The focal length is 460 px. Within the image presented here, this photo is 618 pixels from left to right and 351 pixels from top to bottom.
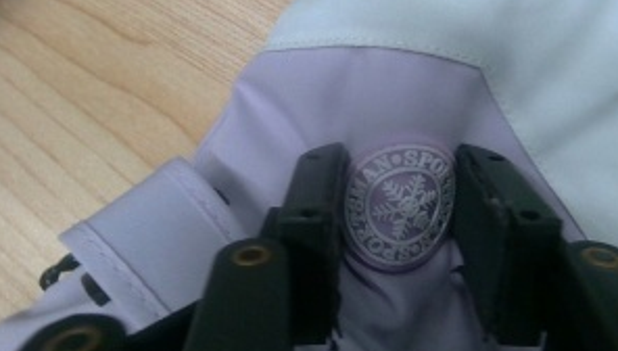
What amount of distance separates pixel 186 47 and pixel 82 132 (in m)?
0.040

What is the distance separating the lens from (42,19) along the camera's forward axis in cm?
15.4

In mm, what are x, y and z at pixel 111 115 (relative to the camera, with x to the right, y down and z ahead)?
(-58, -18, 141)

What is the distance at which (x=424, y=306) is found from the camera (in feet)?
0.286

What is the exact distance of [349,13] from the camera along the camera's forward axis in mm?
101

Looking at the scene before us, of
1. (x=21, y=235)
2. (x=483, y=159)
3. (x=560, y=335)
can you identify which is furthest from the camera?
(x=21, y=235)

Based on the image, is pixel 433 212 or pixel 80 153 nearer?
pixel 433 212

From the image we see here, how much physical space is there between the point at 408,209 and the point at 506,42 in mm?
42

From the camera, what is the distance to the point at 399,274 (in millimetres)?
89

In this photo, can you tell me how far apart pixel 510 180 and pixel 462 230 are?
0.045ft

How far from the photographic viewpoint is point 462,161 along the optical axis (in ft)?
0.295

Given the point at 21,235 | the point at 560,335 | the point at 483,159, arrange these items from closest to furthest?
the point at 560,335
the point at 483,159
the point at 21,235

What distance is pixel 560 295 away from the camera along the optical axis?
0.213ft

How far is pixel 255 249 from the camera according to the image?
0.071m

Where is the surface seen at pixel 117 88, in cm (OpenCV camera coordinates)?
(-5.7, -2.6, 14.3)

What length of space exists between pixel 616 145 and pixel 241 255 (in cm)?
8.5

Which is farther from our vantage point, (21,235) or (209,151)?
(21,235)

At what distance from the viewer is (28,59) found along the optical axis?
0.493 feet

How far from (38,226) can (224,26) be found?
7.9 cm

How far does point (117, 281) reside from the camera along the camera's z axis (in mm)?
77

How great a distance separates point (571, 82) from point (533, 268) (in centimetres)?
4.8

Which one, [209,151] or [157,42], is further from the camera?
[157,42]

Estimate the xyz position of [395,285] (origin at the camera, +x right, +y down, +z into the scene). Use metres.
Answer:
(0.017, 0.021, 0.088)
